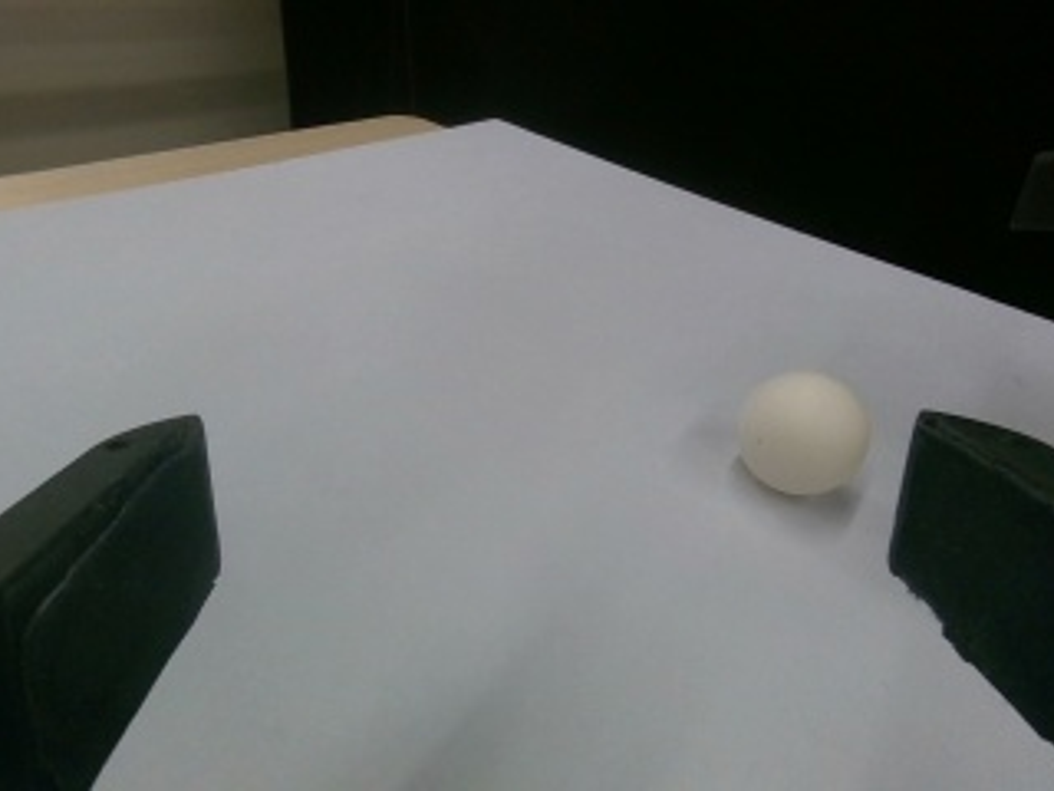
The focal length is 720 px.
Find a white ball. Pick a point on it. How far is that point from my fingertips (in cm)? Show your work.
Where the fingertips would meet: at (542, 443), depth ≈ 11.4 cm
White ball: at (802, 430), depth ≈ 21.6 cm
Forward = object depth − fingertip depth = 21.6 − 11.4 = 10.2 cm
Right of the fingertips ≈ 8.7 cm
Down from the fingertips ≈ 0.3 cm
Distance = √(forward² + right² + down²) = √(10.2² + 8.7² + 0.3²) = 13.4 cm
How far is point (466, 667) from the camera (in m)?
0.173
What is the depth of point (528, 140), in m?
0.514
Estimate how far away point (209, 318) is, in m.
0.283
